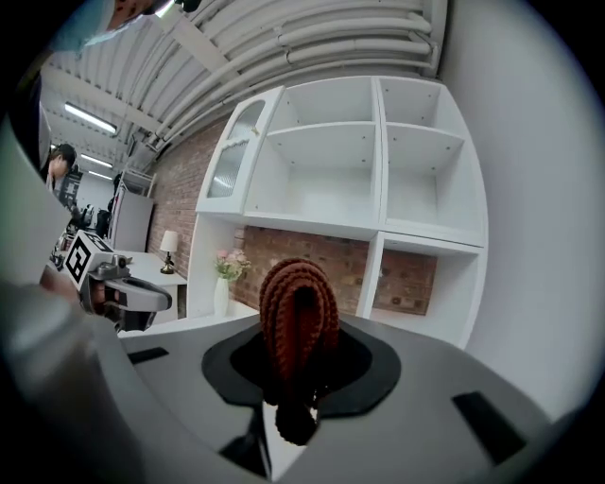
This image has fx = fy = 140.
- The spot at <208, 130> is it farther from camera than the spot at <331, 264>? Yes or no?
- yes
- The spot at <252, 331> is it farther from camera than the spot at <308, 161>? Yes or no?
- no
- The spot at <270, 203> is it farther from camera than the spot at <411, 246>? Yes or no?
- yes
